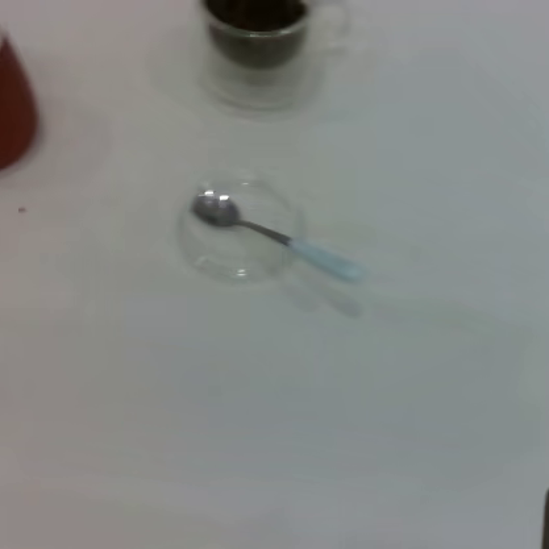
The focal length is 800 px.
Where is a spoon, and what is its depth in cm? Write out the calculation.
Location: (213, 207)
Edges: (195, 198), (359, 280)
Size in the image = sqrt((359 - 195)^2 + (280 - 198)^2) = 183 px
Actual size: about 13.1 cm
Depth = focal length * actual size / size in the image = 800 * 13.1 / 183 = 57.3 cm
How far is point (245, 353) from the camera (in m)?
0.52
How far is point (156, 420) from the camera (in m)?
0.49
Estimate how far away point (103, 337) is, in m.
0.51
